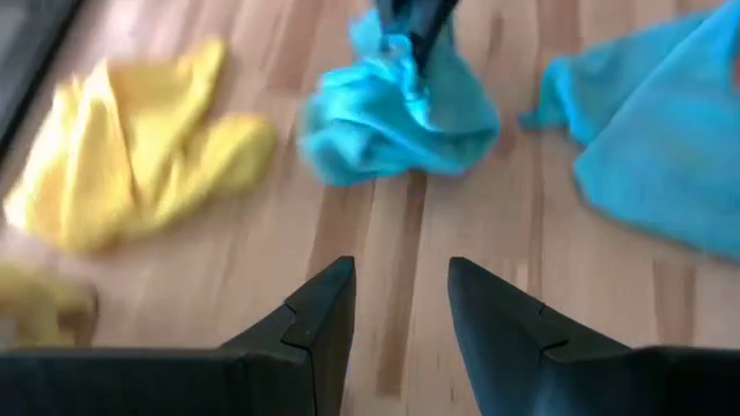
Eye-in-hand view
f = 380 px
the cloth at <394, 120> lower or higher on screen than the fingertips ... higher
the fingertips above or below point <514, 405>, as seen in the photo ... above
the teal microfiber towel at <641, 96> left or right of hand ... right
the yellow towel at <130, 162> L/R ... left
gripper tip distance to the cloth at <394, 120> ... 18 centimetres
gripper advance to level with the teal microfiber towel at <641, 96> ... 24 centimetres
